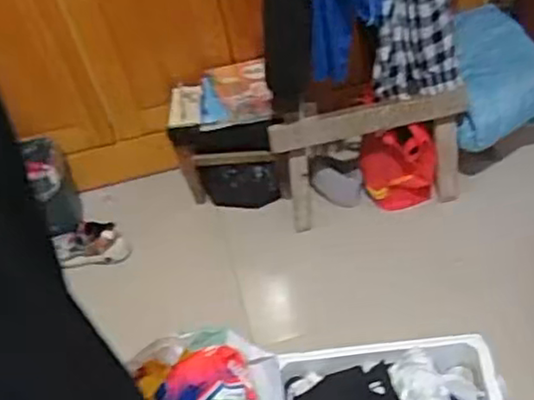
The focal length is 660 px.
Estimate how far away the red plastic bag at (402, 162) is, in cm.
178.1
